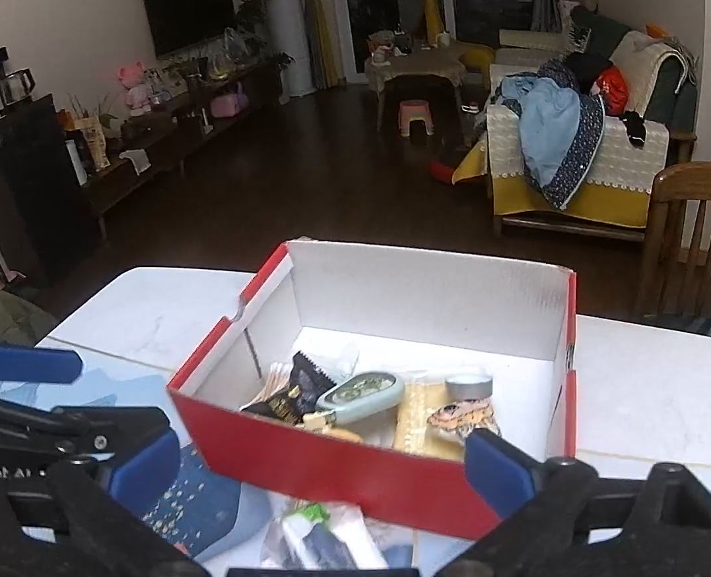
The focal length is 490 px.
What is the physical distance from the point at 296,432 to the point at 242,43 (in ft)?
14.016

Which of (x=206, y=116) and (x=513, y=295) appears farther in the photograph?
(x=206, y=116)

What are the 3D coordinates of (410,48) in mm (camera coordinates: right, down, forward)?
(482, -2006, 3750)

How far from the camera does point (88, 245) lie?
235.4 centimetres

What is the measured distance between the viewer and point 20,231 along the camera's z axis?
1.975m

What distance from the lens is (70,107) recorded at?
2.453 meters

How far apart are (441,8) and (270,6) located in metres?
1.598

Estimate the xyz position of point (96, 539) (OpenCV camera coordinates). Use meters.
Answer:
(-0.037, 0.036, 0.057)

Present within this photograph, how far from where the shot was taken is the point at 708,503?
66 mm

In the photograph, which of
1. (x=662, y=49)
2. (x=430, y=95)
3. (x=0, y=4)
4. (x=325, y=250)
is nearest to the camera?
(x=325, y=250)

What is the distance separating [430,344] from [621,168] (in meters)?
1.505

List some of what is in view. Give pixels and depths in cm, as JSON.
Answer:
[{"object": "red box", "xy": [329, 472], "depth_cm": 31.6}, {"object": "green case", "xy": [358, 396], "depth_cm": 38.1}, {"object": "packets", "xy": [325, 541], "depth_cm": 28.1}]

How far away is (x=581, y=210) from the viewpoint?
174.4 cm

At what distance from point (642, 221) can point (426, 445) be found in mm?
1739

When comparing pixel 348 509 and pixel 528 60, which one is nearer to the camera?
pixel 348 509

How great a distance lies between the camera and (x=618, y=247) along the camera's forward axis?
1.868m

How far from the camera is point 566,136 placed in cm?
152.6

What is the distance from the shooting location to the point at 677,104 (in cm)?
148.0
